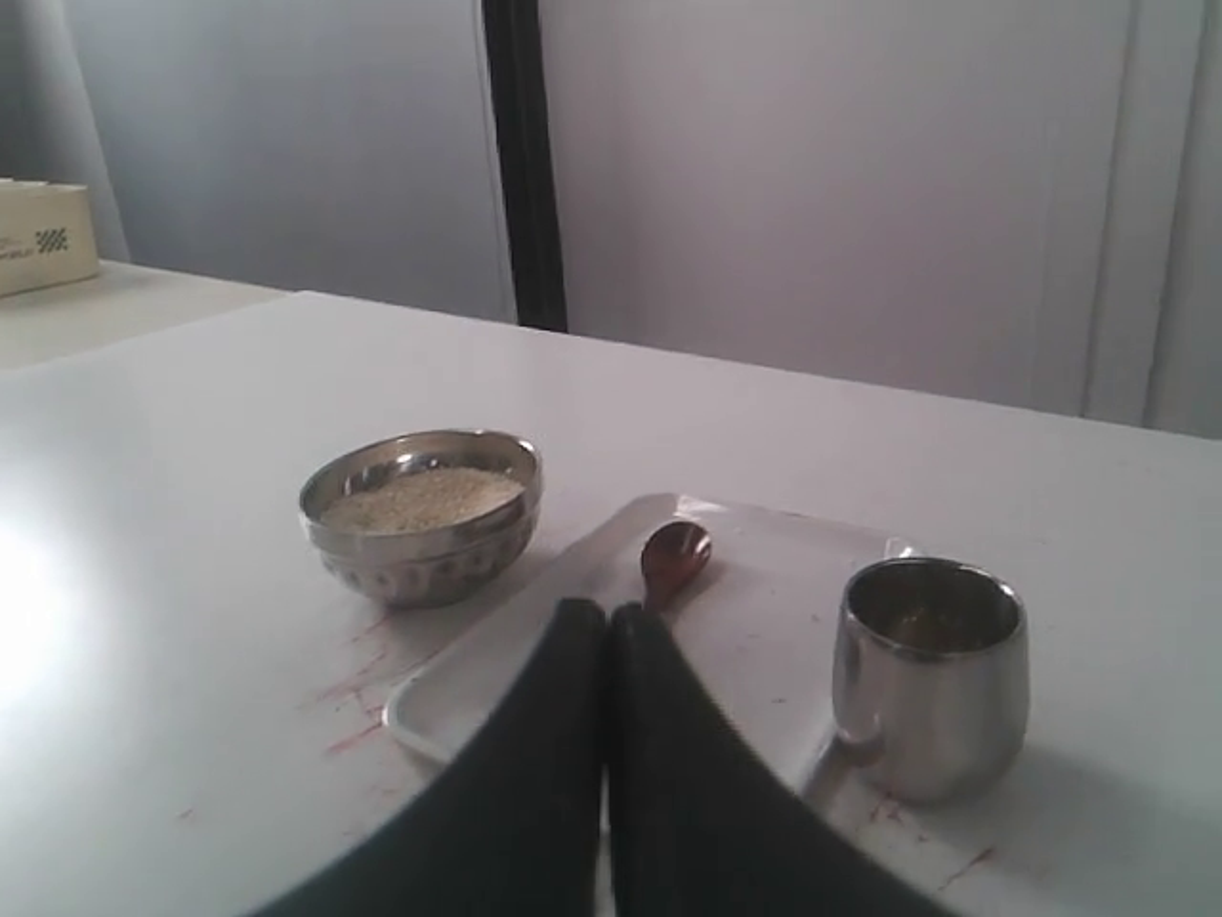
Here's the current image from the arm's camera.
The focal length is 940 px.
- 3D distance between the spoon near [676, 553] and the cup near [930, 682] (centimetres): 20.9
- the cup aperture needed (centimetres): 7.6
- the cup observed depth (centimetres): 36.5
